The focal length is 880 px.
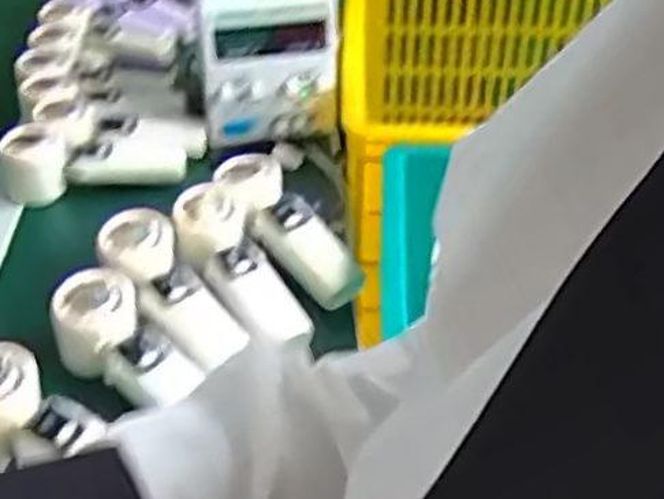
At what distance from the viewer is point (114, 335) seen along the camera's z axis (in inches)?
24.50

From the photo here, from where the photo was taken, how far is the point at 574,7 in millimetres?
1189

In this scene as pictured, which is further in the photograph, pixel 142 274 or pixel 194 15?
pixel 194 15

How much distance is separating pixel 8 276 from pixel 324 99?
1.133 ft

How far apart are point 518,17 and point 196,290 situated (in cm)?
72.8

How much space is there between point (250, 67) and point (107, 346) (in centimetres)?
33.0

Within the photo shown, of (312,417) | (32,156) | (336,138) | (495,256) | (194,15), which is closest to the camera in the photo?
(495,256)

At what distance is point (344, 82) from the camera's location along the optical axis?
2.950 feet

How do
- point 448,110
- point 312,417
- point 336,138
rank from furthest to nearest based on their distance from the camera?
point 448,110, point 336,138, point 312,417

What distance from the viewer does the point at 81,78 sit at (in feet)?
3.124

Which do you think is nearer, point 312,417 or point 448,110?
point 312,417

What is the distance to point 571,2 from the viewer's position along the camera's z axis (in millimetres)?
1179

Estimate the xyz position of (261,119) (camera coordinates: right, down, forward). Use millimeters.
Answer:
(-70, -129, 873)

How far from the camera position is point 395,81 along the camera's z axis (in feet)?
4.062

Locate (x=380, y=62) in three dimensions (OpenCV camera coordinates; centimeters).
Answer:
(6.6, -25.7, 121.2)

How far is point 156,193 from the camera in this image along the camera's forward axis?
85.7 cm

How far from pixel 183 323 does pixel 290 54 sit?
31.4cm

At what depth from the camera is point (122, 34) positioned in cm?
104.8

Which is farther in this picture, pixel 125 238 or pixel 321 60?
pixel 321 60

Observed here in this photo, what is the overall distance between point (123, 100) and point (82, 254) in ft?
0.592

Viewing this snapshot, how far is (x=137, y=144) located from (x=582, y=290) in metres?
0.705

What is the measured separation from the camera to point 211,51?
0.818 m

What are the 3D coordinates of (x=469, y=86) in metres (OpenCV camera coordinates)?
(0.192, -0.229, 1.247)
